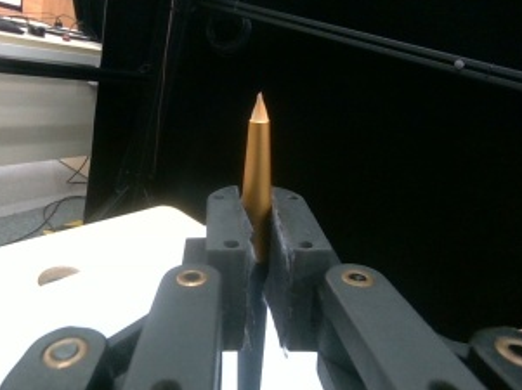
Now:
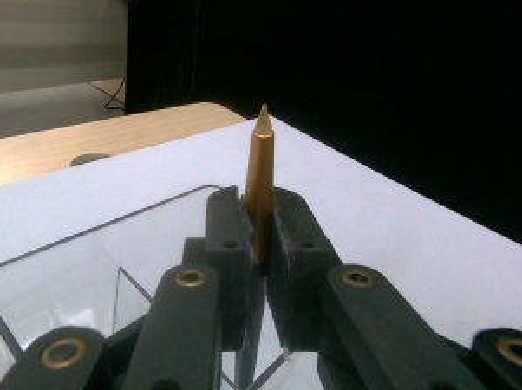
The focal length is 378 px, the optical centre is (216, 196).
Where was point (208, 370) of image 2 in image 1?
on the gripper
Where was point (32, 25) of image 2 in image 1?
[1, 108]
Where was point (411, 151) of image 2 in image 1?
[352, 237]
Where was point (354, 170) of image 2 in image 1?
hidden
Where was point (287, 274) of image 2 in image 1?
on the gripper
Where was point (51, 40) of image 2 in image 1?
[19, 122]
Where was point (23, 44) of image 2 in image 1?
out of view
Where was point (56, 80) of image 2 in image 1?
[20, 158]
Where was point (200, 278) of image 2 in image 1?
on the gripper
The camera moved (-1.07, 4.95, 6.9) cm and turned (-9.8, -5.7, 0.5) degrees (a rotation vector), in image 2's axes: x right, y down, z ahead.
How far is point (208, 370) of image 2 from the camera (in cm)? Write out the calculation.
Match in image 1: it moves with the camera, so can't triangulate
Depth ≈ 5.0 cm
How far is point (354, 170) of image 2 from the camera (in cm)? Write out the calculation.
Match in image 1: hidden, so can't triangulate
Depth ≈ 42.7 cm
